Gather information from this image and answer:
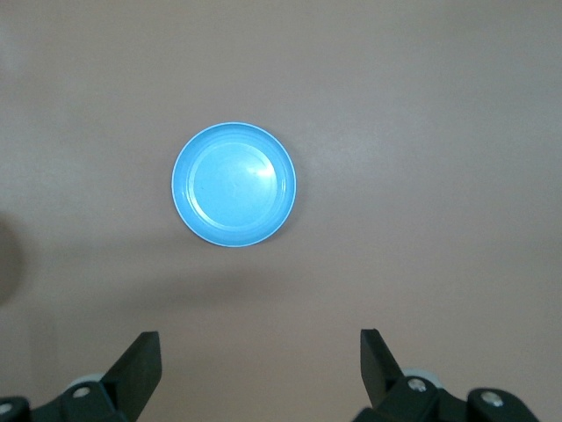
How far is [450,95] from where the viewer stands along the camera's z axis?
0.55 meters

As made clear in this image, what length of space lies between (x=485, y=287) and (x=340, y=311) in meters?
0.25

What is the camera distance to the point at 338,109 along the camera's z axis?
1.807 ft

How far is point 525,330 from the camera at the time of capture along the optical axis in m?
0.58

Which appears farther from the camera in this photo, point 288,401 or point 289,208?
point 288,401

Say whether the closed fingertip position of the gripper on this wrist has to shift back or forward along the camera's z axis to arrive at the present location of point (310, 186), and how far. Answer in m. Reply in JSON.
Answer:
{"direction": "forward", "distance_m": 0.396}

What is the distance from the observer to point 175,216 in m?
0.56

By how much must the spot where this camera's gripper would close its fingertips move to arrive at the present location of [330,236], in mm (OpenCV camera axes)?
(89, -21, 402)

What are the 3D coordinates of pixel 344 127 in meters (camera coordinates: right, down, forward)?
(0.100, -0.139, 0.553)

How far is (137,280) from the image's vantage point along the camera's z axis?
1.858 ft

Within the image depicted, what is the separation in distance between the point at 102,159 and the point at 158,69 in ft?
0.57

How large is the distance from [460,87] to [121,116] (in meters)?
0.55

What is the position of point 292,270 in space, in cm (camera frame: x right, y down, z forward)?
(1.6, 9.7, 56.8)

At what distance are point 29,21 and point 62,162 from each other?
0.732 feet

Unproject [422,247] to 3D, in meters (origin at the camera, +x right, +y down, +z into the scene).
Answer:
(0.234, 0.059, 0.569)

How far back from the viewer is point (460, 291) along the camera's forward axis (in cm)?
57.5

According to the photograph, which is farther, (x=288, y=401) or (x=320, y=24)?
(x=288, y=401)

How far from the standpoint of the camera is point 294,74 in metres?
0.55

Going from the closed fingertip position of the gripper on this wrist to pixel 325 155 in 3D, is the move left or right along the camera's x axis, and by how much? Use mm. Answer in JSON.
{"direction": "right", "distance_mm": 80}

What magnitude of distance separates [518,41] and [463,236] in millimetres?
326

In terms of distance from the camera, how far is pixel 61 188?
0.55 metres

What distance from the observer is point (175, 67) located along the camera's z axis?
0.54 metres

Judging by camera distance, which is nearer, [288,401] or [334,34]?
[334,34]

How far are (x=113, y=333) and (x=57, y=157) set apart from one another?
0.31 metres

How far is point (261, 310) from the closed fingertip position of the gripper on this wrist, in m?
0.42
